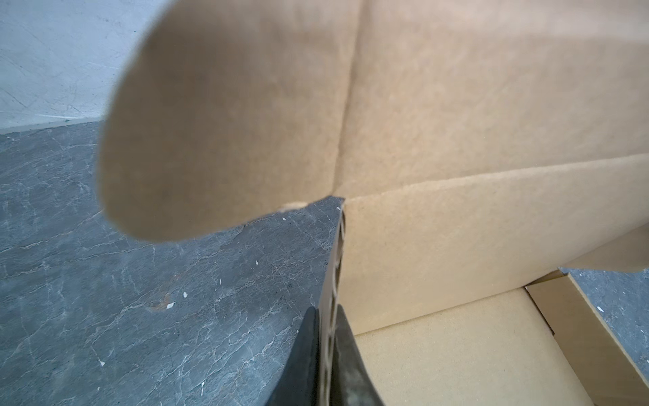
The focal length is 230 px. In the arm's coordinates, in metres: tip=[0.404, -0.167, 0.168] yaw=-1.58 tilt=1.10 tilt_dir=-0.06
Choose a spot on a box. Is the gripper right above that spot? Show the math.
Box: at (465, 114)
Where the gripper would land: (322, 324)
Error right in the picture ≈ 0.020 m
Error up in the picture ≈ 0.023 m
Picture right, in the arm's axes = (cos(yaw), sin(yaw)) = (cos(-1.58), sin(-1.58)) = (-0.009, -1.000)
Picture up, in the arm's axes = (-sin(yaw), cos(yaw)) = (1.000, -0.009)
Move = error right · picture right + error up · picture up = 0.020 · (-0.009, -1.000) + 0.023 · (1.000, -0.009) = (0.023, -0.020) m
Goal = tip + move = (0.404, -0.167) + (0.023, -0.020) = (0.427, -0.187) m
Length of the move = √(0.023² + (-0.020)²) = 0.030 m
Lined up (within 0.02 m)? 0.030 ≥ 0.02, so no
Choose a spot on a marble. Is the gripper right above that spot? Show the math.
Marble: at (131, 322)
Where the gripper would land: (322, 324)
Error right in the picture ≈ -0.161 m
Error up in the picture ≈ 0.022 m
Picture right, in the arm's axes = (cos(yaw), sin(yaw)) = (cos(-1.58), sin(-1.58)) = (-0.009, -1.000)
Picture up, in the arm's axes = (-sin(yaw), cos(yaw)) = (1.000, -0.009)
Move = error right · picture right + error up · picture up = -0.161 · (-0.009, -1.000) + 0.022 · (1.000, -0.009) = (0.023, 0.161) m
Goal = tip + move = (0.404, -0.167) + (0.023, 0.161) = (0.427, -0.006) m
Length of the move = √(0.023² + 0.161²) = 0.163 m
Lined up (within 0.02 m)? 0.163 ≥ 0.02, so no
